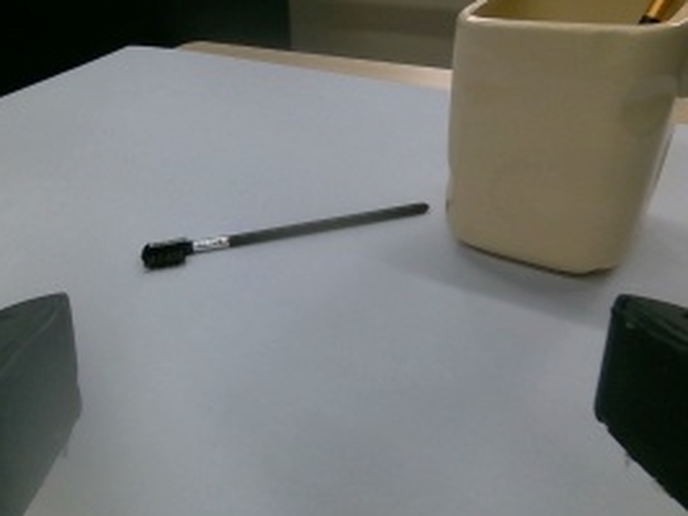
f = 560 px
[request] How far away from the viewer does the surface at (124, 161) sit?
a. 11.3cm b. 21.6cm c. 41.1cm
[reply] c
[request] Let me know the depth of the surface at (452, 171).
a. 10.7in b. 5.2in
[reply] a
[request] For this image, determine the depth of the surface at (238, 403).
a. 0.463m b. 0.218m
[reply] b
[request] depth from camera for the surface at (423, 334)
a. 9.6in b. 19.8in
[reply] a
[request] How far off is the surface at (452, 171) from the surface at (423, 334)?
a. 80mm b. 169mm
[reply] a
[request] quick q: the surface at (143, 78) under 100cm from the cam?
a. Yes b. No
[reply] a
